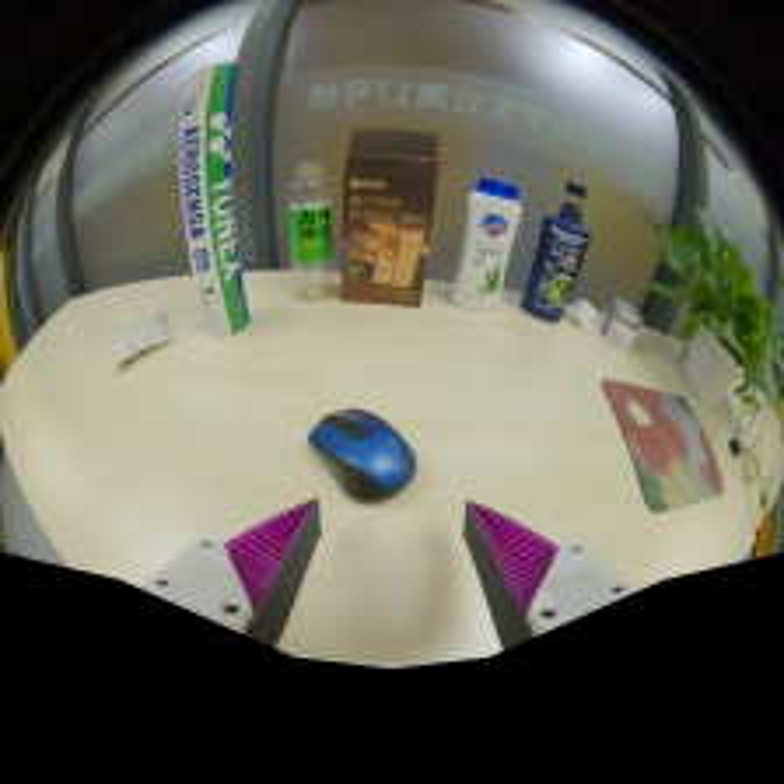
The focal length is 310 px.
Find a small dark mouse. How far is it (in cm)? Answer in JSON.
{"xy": [372, 460], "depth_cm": 21.2}
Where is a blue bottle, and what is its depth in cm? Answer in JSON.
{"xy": [565, 243], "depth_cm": 35.4}
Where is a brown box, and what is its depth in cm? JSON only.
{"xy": [390, 176], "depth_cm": 30.7}
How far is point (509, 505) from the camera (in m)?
0.23
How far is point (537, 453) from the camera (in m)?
0.27
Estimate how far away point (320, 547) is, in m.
0.20
